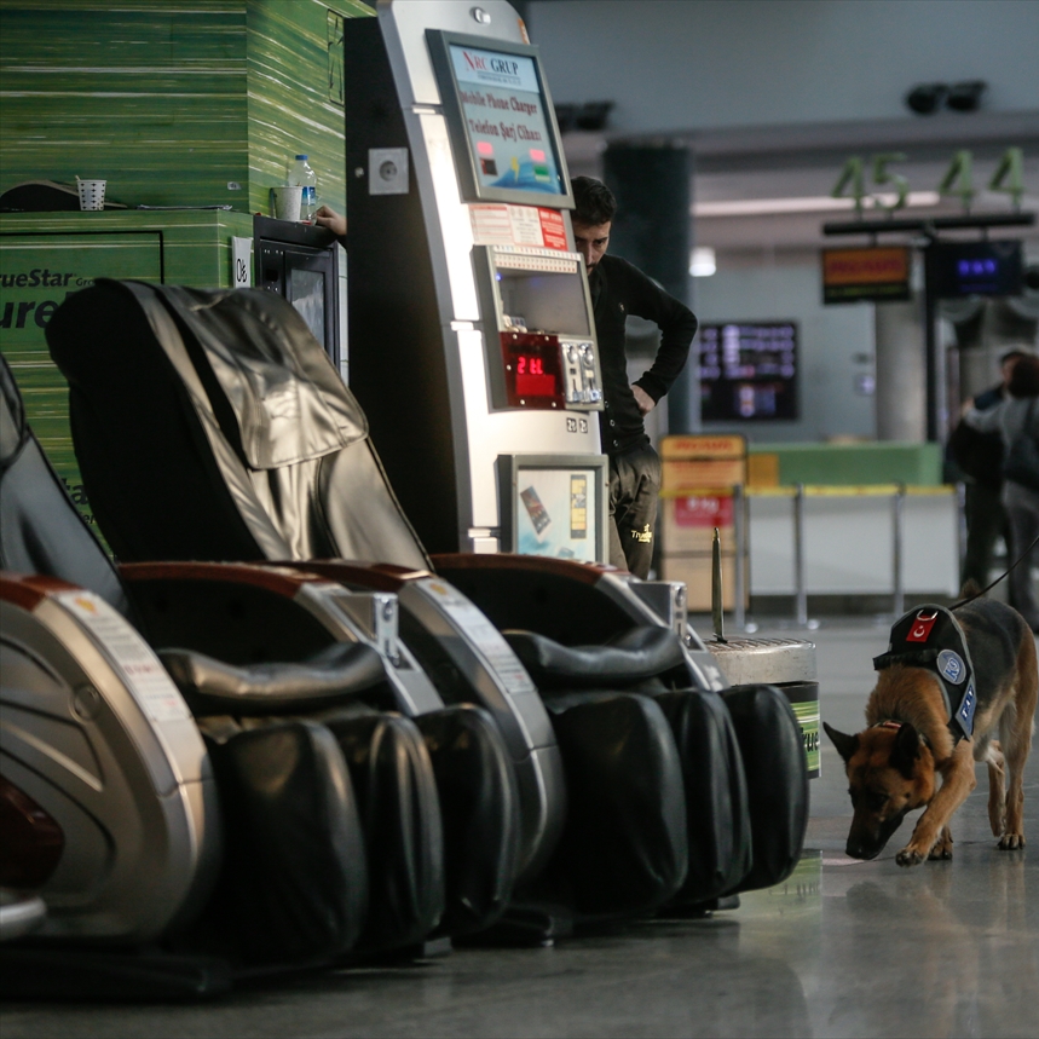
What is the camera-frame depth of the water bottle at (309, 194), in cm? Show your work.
Edge pixels: (293, 160), (313, 219)
Real span across the view ≈ 17.9 cm
Span in pixels = √((313 − 293)² + (219 − 160)²) = 62 px
Focal length ≈ 3780 px
Depth = focal length × real span / span in pixels = 3780 × 17.9 / 62 = 1091.3 cm
